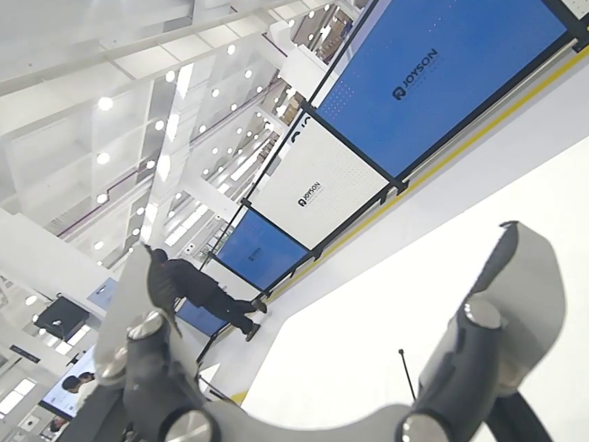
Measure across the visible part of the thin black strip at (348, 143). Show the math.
Actual size: about 107.5 cm
Edge pixels: (301, 103), (397, 186)
Size in the image = sqrt((397 - 301)^2 + (186 - 103)^2) = 127 px
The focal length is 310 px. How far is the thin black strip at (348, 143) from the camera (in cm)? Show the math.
Distance from the camera = focal length * actual size / size in the image = 310 * 107.5 / 127 = 262.4 cm
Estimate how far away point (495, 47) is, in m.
1.899
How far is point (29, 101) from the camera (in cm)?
331.9
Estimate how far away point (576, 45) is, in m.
1.760
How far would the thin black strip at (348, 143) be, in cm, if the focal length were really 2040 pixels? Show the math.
Distance from the camera = focal length * actual size / size in the image = 2040 * 107.5 / 127 = 1726.8 cm
